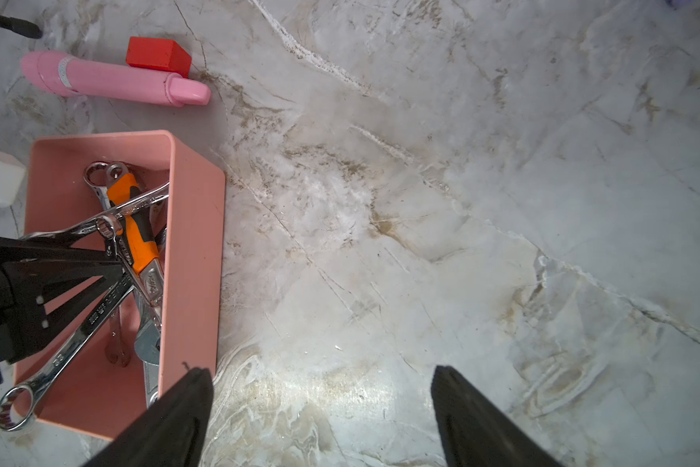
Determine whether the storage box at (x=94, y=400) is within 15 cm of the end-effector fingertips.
no
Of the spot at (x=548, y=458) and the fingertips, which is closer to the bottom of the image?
the spot at (x=548, y=458)
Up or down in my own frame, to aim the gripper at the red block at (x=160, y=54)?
up
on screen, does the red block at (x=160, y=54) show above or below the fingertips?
above
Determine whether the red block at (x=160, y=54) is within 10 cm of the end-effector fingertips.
no
